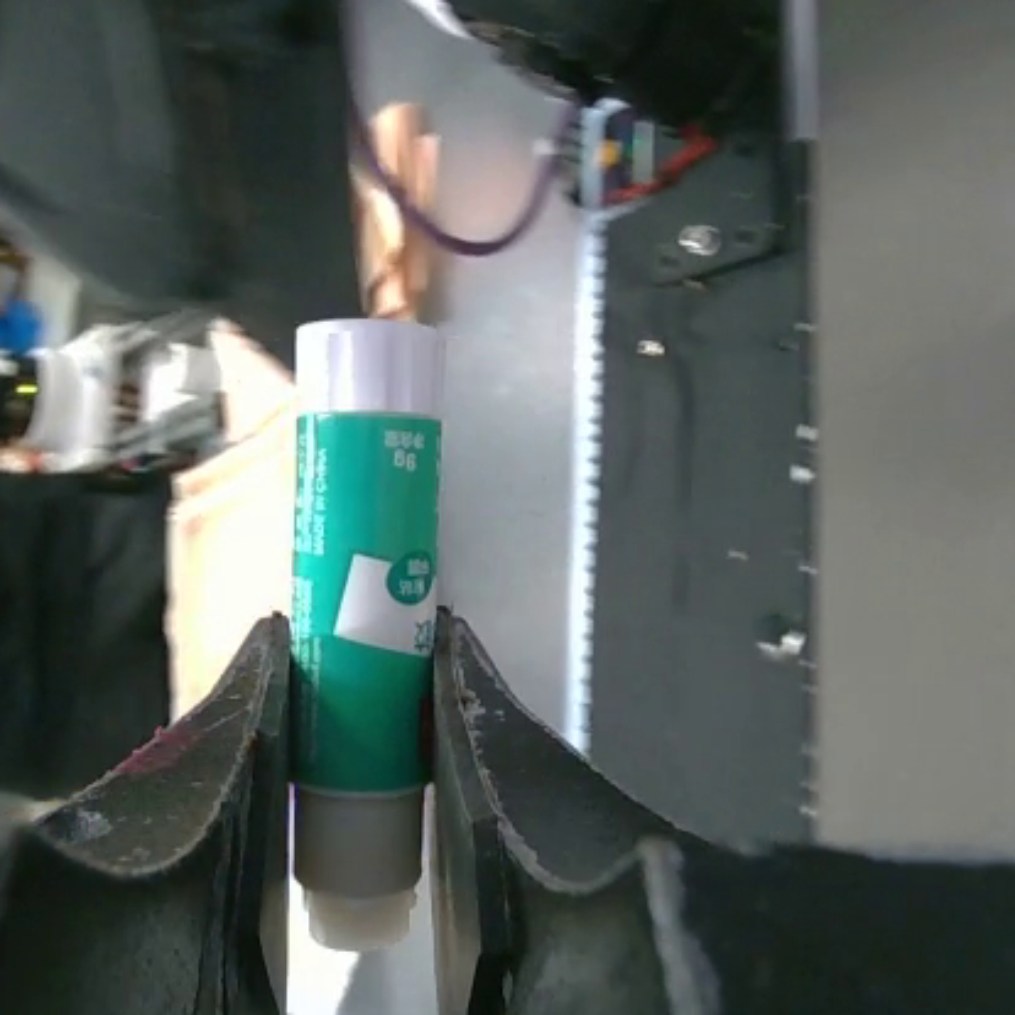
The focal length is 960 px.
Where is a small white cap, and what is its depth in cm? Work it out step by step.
Location: (344, 925)
Opposite edges: (310, 921), (408, 921)
Apparent span = 408 − 310 = 98 px
Real span ≈ 1.3 cm
Distance = focal length × real span ÷ apparent span = 960 × 1.3 ÷ 98 = 12.7 cm
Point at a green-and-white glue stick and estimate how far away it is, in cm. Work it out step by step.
Location: (366, 496)
Opposite edges: (358, 950), (370, 322)
Apparent span = √((370 − 358)² + (950 − 322)²) = 628 px
Real span ≈ 8.0 cm
Distance = focal length × real span ÷ apparent span = 960 × 8.0 ÷ 628 = 12.2 cm
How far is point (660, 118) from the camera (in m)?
0.434
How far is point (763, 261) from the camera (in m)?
0.413
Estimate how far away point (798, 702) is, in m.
0.377
